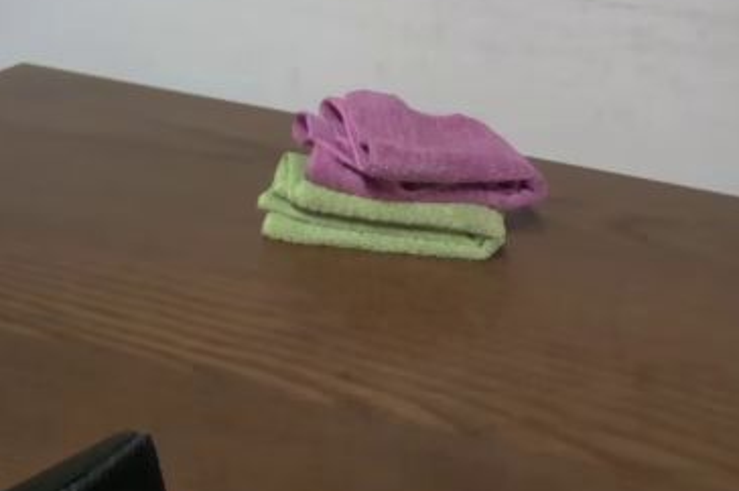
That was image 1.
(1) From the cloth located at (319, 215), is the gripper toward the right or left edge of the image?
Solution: right
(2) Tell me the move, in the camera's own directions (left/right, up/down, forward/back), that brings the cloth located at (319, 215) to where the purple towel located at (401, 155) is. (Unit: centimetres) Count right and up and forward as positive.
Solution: (5.5, 3.8, -1.5)
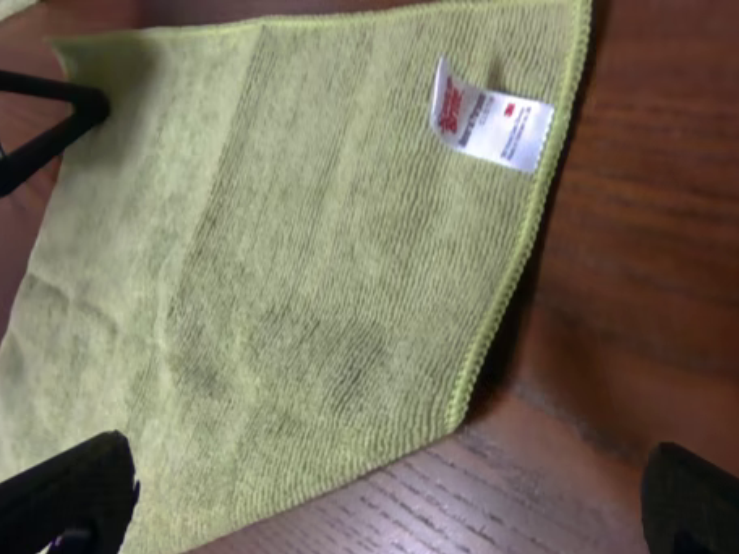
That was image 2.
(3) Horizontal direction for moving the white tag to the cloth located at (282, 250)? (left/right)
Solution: left
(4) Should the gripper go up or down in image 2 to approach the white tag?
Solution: up
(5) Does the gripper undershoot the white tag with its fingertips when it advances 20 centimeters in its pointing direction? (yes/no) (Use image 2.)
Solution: no
